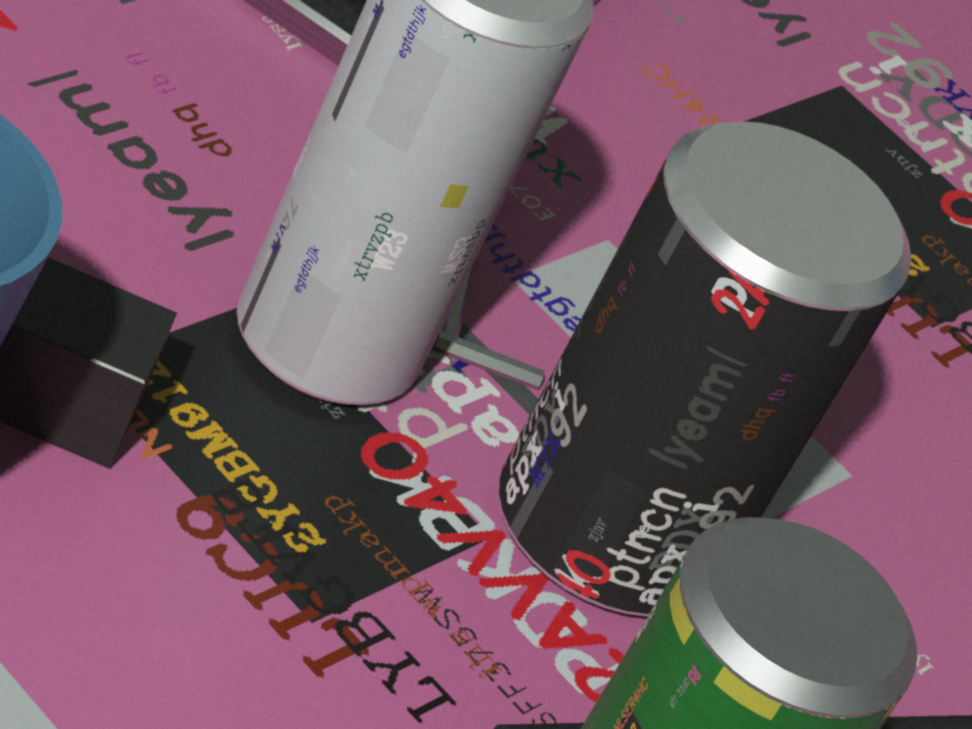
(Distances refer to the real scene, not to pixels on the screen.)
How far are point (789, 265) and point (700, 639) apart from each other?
0.469 ft

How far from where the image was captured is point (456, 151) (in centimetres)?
76.8

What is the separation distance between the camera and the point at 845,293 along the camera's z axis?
73.9 centimetres

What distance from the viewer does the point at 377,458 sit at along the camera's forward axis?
0.821 m

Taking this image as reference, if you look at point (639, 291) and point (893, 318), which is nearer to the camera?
point (639, 291)

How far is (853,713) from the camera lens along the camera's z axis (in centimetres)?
61.9

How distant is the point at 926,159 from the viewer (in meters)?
1.023

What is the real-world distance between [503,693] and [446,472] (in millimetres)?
76

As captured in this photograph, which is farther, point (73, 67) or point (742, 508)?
point (73, 67)

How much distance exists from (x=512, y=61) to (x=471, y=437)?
130 millimetres

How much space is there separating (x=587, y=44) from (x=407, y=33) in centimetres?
25.2

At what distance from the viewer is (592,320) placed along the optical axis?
779mm

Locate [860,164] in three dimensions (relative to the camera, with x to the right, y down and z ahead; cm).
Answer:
(12.2, -6.5, 100.6)

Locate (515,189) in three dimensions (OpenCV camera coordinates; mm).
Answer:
(9, -52, 928)

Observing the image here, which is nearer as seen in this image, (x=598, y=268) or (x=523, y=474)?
(x=523, y=474)

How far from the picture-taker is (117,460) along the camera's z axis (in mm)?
784

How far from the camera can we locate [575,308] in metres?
0.898
